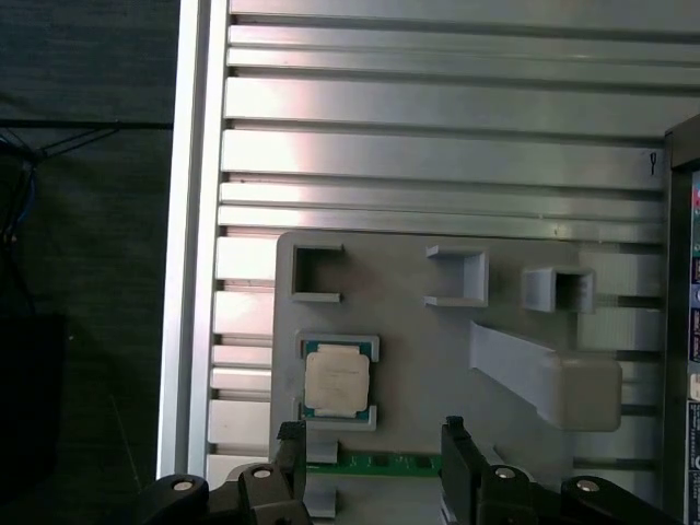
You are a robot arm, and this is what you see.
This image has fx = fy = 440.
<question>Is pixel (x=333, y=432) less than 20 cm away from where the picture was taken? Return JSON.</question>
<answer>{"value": false}</answer>
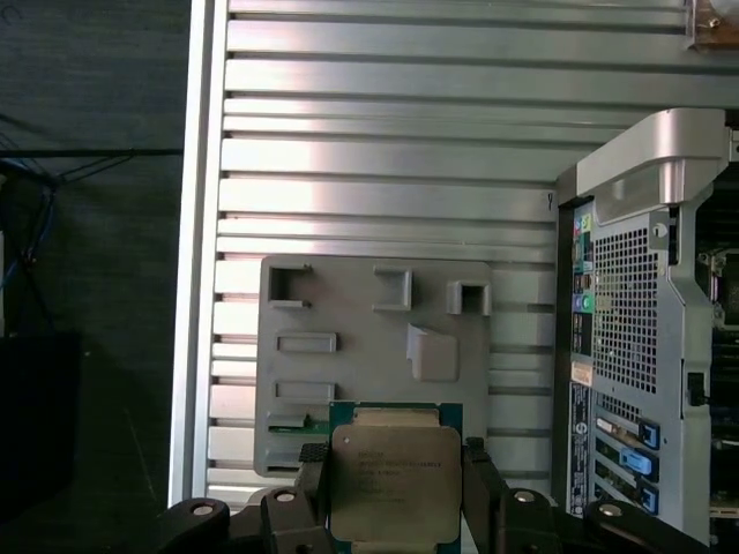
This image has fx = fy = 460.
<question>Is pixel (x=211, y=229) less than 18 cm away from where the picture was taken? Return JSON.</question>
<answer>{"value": false}</answer>
